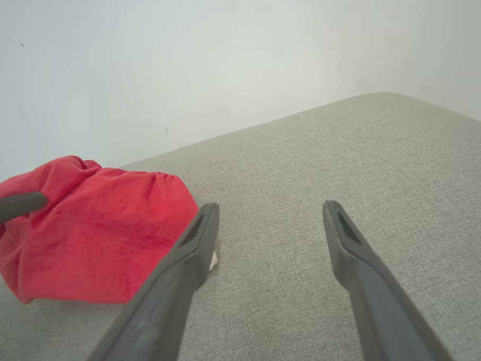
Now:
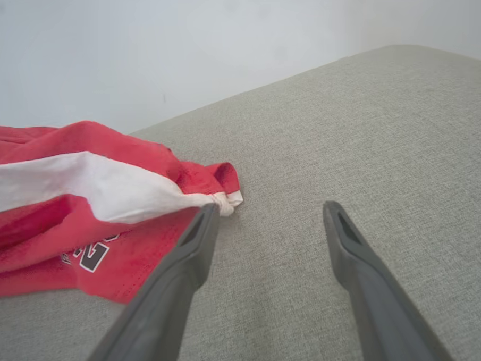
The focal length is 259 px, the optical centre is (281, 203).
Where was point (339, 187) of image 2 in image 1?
[319, 224]
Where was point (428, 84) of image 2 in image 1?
[400, 134]
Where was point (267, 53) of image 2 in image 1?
[263, 94]
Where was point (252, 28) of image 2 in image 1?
[251, 72]
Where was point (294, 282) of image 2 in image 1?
[276, 306]
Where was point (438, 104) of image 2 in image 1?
[407, 152]
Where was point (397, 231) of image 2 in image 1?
hidden
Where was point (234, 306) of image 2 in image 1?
[223, 326]
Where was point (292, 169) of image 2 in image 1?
[279, 206]
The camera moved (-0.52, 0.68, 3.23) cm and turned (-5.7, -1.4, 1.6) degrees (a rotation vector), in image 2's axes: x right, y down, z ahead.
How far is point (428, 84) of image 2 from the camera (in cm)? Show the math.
Same point in image 1: (400, 134)
Lens distortion: small
Without the rotation = (400, 134) rotated by (5.7, 1.4, -1.6) degrees = (409, 101)
Parallax in x = 409 − 428 = -19 px
Pixels from centre = 409 − 281 = 128 px
Depth = (focal length × move right − pixels from centre × move ahead) / parallax = (259 × (-0.52) − 128 × 3.23) / (-19) = (-134.68 − 413.44) / (-19) = -548.12 / (-19) = 28.8 cm
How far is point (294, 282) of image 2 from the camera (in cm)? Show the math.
Same point in image 1: (276, 306)
Lens distortion: small
Without the rotation = (276, 306) rotated by (5.7, 1.4, -1.6) degrees = (285, 277)
Parallax in x = 285 − 294 = -9 px, too small to triangulate
Depth by eye ≈ 15.8 cm
